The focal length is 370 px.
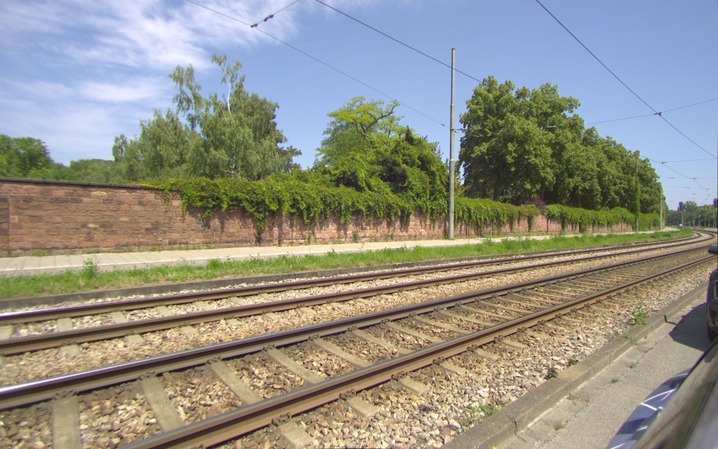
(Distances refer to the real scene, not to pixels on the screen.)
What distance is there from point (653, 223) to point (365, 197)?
76.2 metres

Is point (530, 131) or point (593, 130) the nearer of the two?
point (530, 131)

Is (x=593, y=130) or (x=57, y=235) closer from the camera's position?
(x=57, y=235)

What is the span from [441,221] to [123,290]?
19241 millimetres

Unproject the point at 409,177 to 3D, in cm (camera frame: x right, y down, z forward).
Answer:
(305, -228, 2049)

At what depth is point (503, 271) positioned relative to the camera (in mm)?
10973

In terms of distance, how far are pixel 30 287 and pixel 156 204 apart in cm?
647

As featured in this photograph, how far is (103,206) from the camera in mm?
11548

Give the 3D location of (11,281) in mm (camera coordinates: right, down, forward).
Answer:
(-5864, 1004, 6346)

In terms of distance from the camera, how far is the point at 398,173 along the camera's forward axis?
2070 centimetres

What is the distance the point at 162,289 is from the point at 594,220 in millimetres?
50204

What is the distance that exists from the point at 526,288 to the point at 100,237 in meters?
12.2

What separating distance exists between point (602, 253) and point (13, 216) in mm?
23884

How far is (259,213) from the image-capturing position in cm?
1465

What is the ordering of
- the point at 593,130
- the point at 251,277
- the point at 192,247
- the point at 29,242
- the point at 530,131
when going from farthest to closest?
the point at 593,130
the point at 530,131
the point at 192,247
the point at 29,242
the point at 251,277

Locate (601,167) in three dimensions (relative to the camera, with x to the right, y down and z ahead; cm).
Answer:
(3311, -686, 4975)

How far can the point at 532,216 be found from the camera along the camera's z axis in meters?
32.5

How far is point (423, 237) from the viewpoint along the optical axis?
22153mm

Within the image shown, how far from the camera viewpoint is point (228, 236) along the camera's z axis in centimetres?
1404

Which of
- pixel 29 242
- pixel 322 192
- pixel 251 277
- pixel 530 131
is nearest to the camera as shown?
pixel 251 277

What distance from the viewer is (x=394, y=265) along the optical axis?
11.3 meters

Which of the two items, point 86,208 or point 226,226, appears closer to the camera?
point 86,208

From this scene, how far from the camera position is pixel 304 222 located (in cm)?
1620
